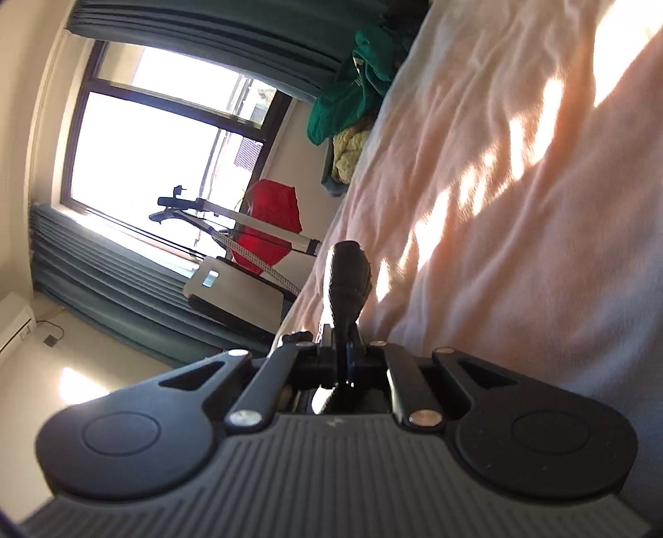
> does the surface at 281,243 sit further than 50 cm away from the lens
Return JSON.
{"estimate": true}
